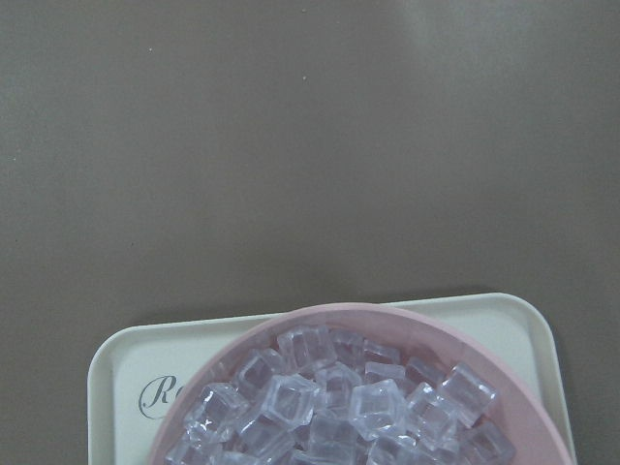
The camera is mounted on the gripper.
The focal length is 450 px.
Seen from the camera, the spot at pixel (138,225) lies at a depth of 32.9 cm.
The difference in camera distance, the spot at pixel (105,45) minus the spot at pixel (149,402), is 4.8 cm.
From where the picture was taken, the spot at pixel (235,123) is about 33.8 cm away.
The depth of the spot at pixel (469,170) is 32.4 cm.
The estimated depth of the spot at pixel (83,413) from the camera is 30.9 cm.
